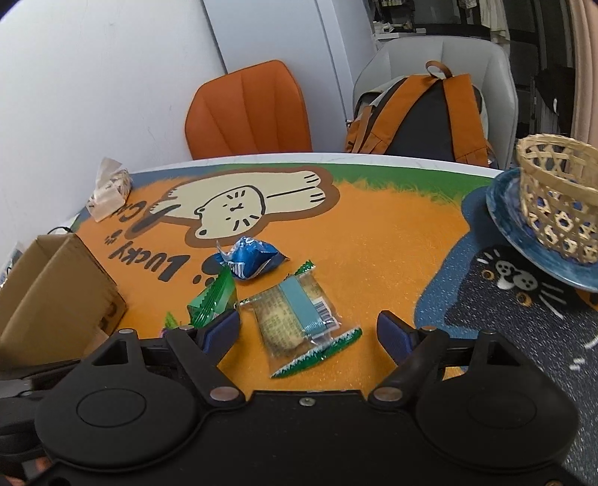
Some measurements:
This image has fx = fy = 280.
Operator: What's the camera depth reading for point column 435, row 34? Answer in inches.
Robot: About 76.8 in from the camera.
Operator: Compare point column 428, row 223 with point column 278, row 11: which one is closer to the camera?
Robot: The nearer one is point column 428, row 223.
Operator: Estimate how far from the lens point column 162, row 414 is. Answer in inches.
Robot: Close to 1.7 in.
